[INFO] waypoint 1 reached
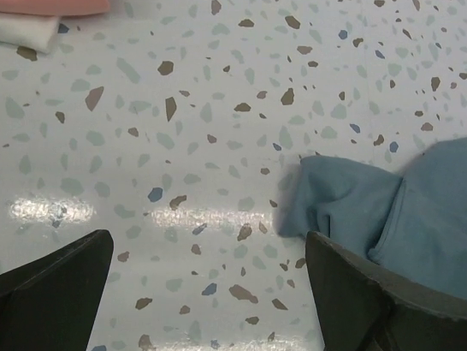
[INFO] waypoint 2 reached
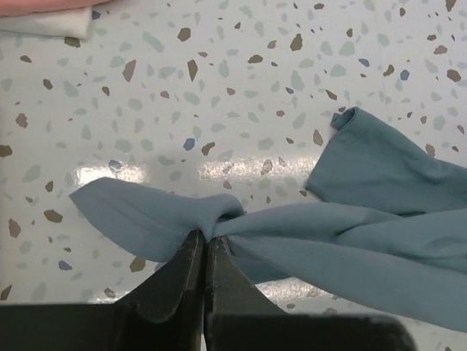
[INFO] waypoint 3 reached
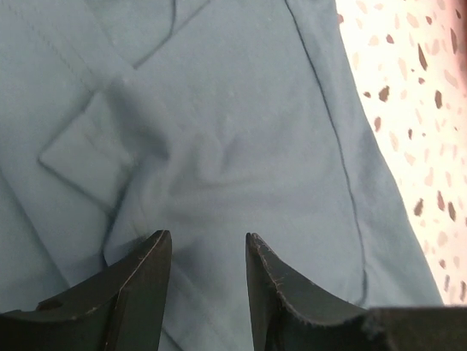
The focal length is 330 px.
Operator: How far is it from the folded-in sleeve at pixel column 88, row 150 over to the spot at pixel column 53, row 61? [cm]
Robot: roughly 4.3 cm
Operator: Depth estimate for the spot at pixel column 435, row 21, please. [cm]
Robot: I'd estimate 34.2 cm.
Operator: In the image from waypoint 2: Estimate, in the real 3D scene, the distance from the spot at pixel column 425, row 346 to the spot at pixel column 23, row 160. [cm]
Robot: ~52.0 cm
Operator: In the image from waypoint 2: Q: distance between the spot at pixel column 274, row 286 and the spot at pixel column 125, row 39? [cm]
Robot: roughly 33.9 cm
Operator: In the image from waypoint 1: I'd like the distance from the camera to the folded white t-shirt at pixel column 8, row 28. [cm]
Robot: I'd say 29.3 cm.
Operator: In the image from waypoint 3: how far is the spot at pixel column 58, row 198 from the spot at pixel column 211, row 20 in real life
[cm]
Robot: ~12.9 cm
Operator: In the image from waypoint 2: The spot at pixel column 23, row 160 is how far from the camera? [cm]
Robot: 36.3 cm from the camera.
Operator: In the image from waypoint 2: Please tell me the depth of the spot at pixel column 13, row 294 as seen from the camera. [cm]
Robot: 34.6 cm or so.
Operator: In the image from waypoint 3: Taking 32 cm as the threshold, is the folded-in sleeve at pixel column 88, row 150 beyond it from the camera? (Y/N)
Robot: N.
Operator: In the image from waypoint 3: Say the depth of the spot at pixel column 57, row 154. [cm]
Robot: That's 13.9 cm.
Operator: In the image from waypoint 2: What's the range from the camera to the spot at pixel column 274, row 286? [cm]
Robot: Maybe 38.4 cm.
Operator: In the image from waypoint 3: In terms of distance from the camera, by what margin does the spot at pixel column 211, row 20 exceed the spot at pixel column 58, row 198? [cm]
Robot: 5.4 cm, approximately.
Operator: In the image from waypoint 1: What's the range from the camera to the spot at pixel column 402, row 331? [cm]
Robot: It's about 6.9 cm away.
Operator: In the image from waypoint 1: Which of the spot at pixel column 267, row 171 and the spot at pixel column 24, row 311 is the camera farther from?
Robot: It would be the spot at pixel column 267, row 171.
